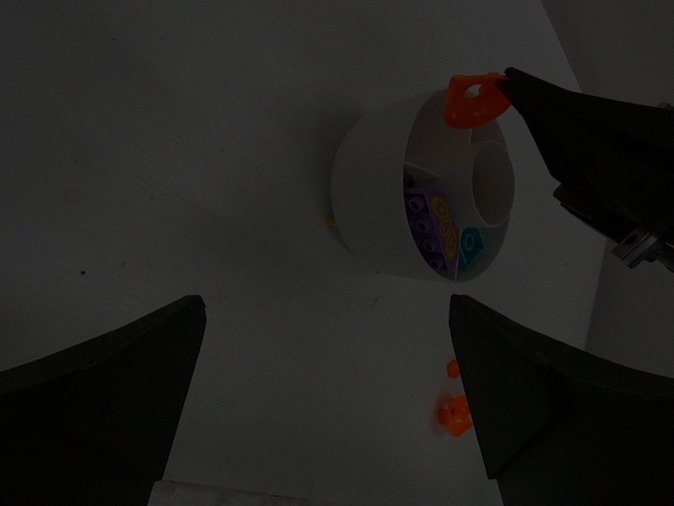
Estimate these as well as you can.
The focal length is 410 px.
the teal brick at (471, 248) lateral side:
right
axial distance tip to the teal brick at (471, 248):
5.6 inches
